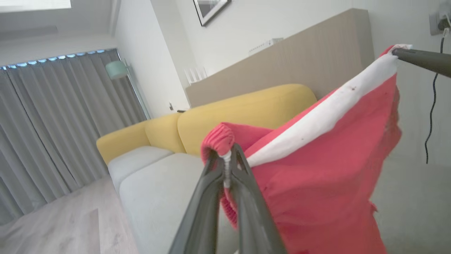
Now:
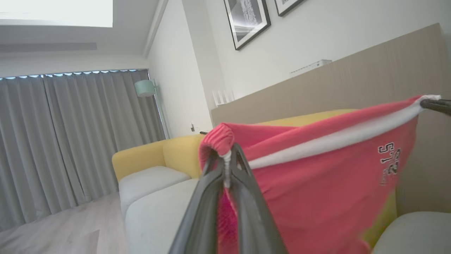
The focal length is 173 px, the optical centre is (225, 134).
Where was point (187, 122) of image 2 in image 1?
[165, 102]
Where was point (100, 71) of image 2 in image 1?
[66, 56]
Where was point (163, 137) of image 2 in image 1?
[144, 117]
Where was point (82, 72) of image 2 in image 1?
[47, 58]
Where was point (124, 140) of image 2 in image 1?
[104, 124]
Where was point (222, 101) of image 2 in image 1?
[195, 79]
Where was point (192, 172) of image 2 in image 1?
[174, 148]
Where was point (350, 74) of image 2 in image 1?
[292, 52]
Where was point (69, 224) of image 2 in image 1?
[67, 208]
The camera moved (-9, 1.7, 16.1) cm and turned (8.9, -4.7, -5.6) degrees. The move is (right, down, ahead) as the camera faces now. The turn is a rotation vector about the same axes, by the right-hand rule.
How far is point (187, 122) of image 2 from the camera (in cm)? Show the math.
Same point in image 1: (165, 102)
Lens distortion: small
Corrected for the turn = (165, 102) rotated by (-8.9, 4.7, 5.6) degrees = (183, 125)
Shift in x = 183 - 187 = -4 px, too small to triangulate
Estimated depth ≈ 224.5 cm
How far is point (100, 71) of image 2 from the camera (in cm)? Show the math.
Same point in image 1: (66, 56)
Lens distortion: too large to triangulate
Estimated depth ≈ 283.0 cm
